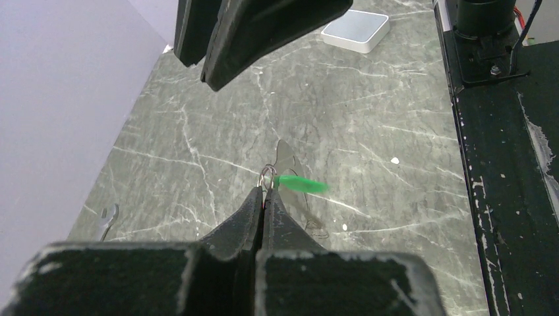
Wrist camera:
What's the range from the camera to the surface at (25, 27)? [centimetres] 55.3cm
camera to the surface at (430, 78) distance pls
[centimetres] 39.9cm
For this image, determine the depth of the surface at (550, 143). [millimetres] 293mm
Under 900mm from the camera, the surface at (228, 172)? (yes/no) Yes
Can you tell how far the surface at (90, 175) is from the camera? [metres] 0.638m
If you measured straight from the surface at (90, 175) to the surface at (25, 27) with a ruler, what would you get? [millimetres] 314mm
